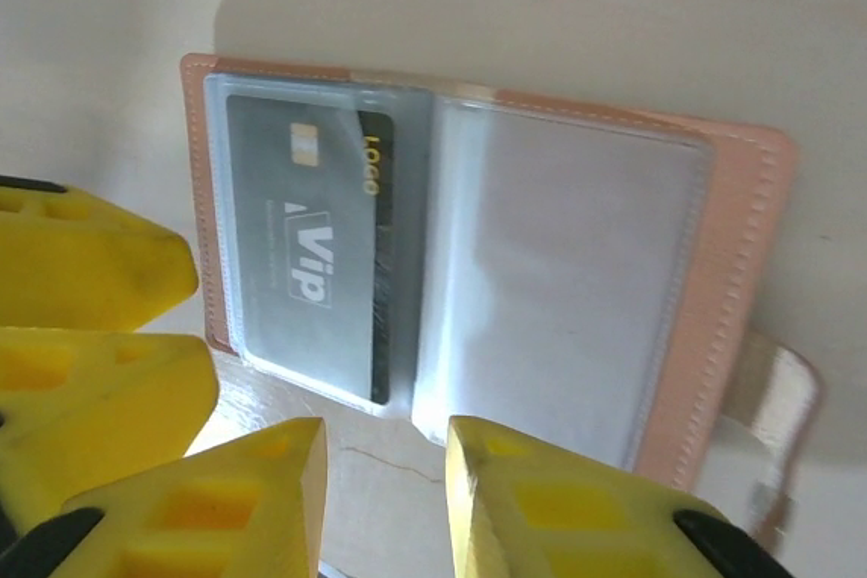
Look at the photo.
**Lateral offset, tool tip to the card holder near (x=575, y=279)? Tell me briefly.**
Probably 1.8 in right.

**What is the distance between the camera and the card holder near (x=575, y=279)? Tell me briefly.**
Around 5.6 in.

